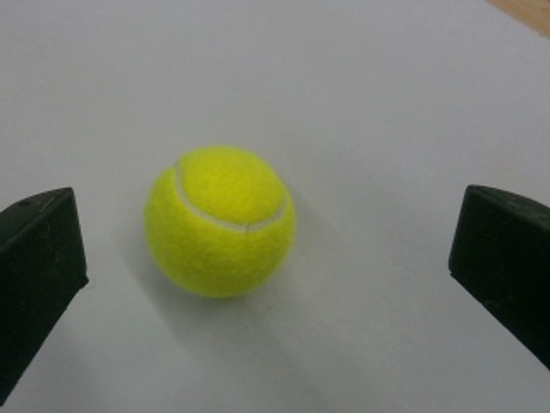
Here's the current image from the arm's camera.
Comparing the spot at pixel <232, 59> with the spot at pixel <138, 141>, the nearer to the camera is the spot at pixel <138, 141>.
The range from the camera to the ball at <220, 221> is 5.4 inches.
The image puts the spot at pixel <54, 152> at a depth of 8.3 inches.
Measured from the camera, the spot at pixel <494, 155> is 10.1 inches away.
